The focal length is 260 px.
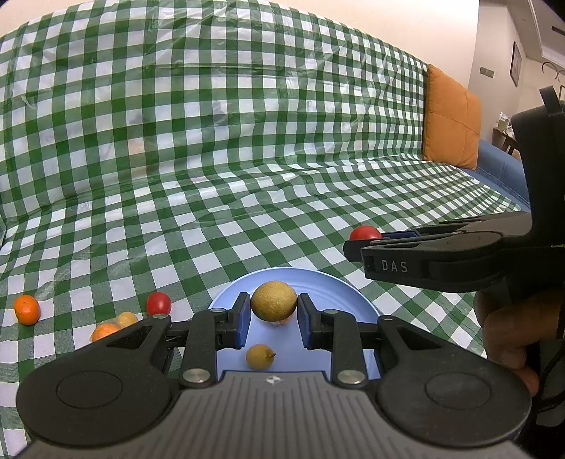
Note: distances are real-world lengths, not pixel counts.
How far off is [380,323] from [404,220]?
0.494 metres

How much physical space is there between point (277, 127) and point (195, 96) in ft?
0.708

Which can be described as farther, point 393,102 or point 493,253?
point 393,102

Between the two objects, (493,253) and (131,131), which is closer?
(493,253)

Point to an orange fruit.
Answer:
(27,309)

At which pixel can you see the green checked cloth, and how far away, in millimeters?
(247, 177), 557 millimeters

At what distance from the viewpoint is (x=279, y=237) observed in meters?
0.422

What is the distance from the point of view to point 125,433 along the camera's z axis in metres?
0.035

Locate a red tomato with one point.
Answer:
(366, 233)

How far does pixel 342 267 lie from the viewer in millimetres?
392

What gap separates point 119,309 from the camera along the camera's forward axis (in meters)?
0.274

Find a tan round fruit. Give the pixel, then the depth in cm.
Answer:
(274, 301), 14.0 cm

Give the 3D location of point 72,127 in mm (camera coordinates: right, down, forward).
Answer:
(-381, -202, 351)

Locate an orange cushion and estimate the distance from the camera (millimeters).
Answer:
(452, 117), 888 millimeters

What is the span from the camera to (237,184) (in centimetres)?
52.9

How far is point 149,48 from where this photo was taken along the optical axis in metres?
0.372

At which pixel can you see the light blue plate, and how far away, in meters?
(339,288), 0.323 meters

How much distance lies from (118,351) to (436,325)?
37.5 centimetres

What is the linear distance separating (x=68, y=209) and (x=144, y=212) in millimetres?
180

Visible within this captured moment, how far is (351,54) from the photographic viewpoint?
0.622 m

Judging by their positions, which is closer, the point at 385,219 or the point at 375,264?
the point at 375,264

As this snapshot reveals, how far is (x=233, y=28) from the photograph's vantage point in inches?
17.45

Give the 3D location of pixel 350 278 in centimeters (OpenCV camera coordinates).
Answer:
(11.0, 6.3, 37.5)
